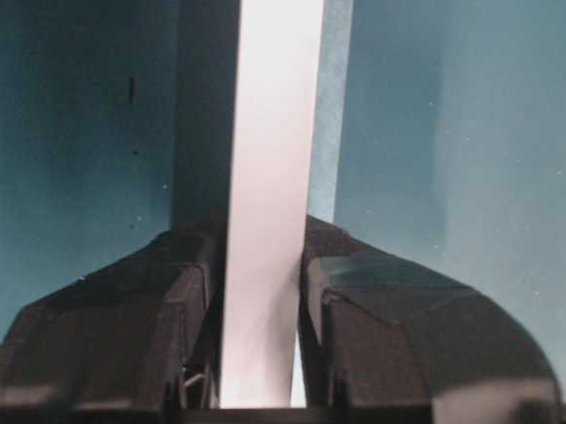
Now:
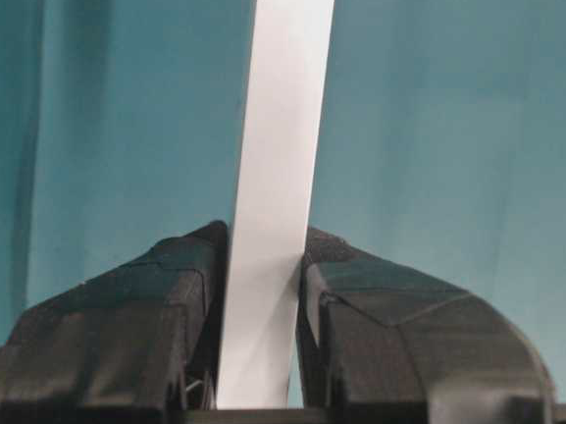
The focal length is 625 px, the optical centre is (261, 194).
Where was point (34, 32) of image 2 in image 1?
out of view
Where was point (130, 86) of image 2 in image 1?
out of view
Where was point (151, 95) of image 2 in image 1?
out of view
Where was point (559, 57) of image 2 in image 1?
out of view
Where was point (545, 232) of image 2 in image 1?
out of view
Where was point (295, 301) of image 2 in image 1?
moved
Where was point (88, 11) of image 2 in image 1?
out of view
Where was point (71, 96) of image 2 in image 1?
out of view
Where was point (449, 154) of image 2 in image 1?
out of view
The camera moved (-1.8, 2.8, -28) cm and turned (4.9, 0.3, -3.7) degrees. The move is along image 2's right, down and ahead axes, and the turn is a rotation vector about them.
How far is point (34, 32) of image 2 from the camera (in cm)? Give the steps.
Same point in image 1: out of view, so can't triangulate
Depth ~ 41.3 cm
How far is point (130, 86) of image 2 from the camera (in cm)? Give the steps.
Same point in image 1: out of view, so can't triangulate
Depth ~ 41.9 cm
